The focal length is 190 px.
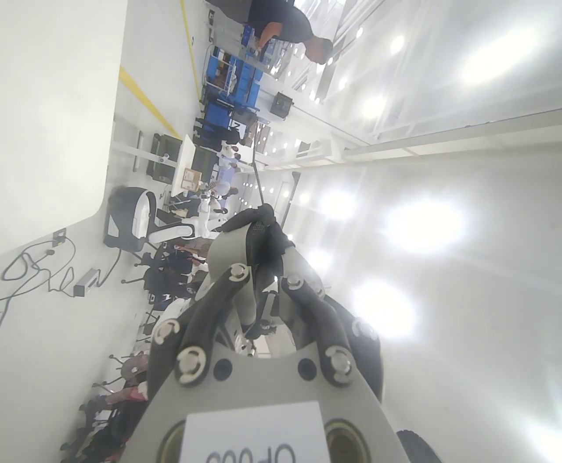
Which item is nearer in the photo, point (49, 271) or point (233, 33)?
point (49, 271)

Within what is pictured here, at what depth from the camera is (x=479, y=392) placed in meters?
2.957

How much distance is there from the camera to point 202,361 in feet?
0.190

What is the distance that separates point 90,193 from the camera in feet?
1.502

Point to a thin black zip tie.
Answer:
(259, 184)

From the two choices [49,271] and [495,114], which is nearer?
[49,271]

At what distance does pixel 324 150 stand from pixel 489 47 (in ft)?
10.891

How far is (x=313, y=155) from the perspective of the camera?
20.397ft

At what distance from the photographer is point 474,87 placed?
3283 millimetres

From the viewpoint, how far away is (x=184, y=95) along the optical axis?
148.81 inches

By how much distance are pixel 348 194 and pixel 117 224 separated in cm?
499.5

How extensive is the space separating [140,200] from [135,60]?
1.315 meters

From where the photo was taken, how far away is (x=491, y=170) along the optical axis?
10.878 feet

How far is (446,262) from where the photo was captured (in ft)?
11.593

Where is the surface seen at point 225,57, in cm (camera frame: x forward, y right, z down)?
(470.4, -106.7, -414.9)

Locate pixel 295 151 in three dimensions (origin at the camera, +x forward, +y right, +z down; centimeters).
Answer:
(690.3, 88.3, -279.6)

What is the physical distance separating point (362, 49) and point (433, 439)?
8381mm
